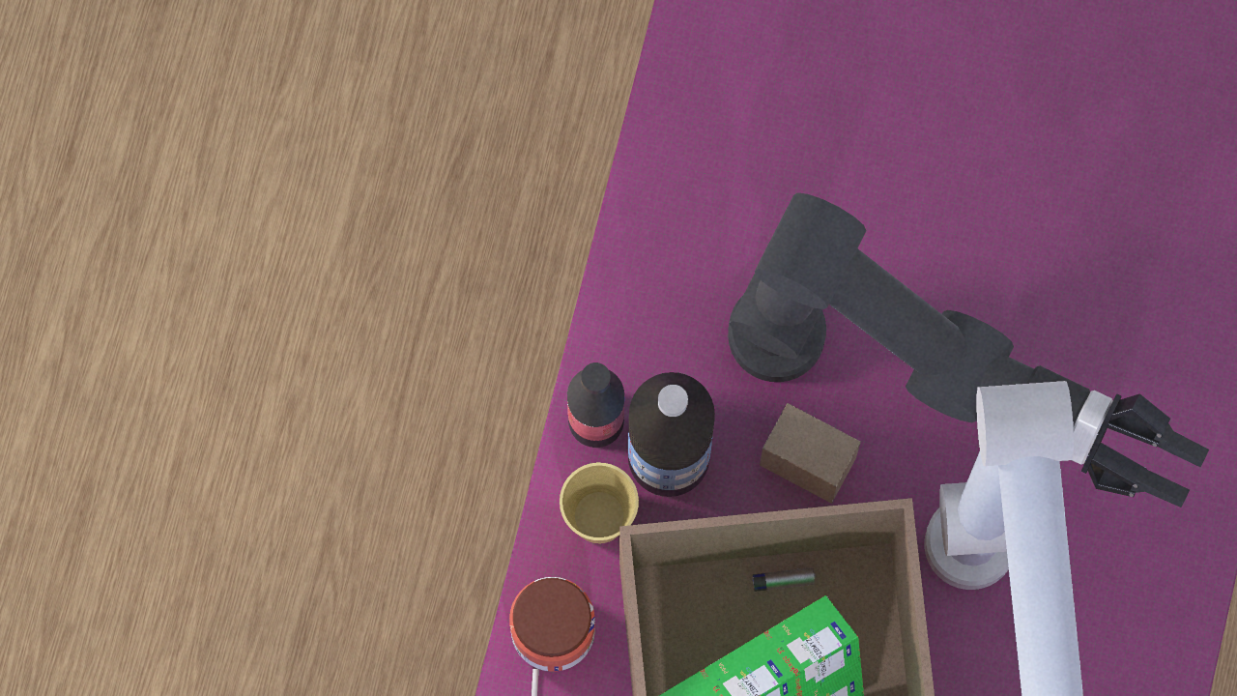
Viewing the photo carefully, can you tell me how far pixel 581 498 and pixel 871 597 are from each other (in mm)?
327

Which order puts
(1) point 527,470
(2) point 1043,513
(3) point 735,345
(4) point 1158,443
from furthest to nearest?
(1) point 527,470 → (3) point 735,345 → (4) point 1158,443 → (2) point 1043,513

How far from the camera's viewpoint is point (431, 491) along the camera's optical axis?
5631mm

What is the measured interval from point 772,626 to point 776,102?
577 millimetres

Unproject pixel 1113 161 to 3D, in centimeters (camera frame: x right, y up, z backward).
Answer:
(53.9, 20.2, -492.8)

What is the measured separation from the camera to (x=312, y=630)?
5594 millimetres

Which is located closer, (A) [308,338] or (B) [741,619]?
(B) [741,619]

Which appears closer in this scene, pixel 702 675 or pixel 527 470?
pixel 702 675

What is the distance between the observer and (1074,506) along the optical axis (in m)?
4.85

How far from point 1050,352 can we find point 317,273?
117.1 centimetres

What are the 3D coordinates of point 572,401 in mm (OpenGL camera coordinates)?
(-48, -56, -4719)

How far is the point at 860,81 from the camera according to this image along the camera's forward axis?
4.95 m

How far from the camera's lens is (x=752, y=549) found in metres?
4.79

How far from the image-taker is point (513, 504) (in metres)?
5.63

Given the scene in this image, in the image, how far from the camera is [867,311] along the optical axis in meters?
4.49

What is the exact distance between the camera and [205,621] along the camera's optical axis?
559.6cm

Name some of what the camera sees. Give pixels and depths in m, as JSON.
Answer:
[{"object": "bottle", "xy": [595, 406], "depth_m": 4.697}, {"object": "cup", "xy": [598, 502], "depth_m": 4.844}]

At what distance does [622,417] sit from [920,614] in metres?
0.41
